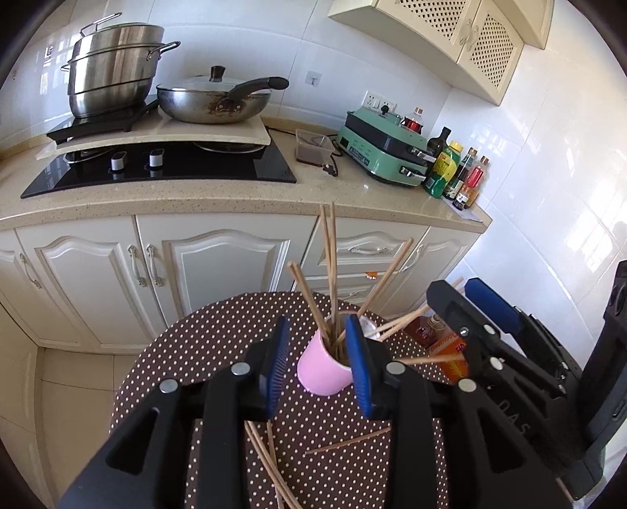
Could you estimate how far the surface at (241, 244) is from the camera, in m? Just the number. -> 0.528
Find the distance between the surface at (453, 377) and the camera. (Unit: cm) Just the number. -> 90.9
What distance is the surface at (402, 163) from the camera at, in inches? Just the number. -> 25.7
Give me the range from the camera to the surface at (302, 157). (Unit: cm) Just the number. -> 62.7
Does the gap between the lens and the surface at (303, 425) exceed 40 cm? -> No
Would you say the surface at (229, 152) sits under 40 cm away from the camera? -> No
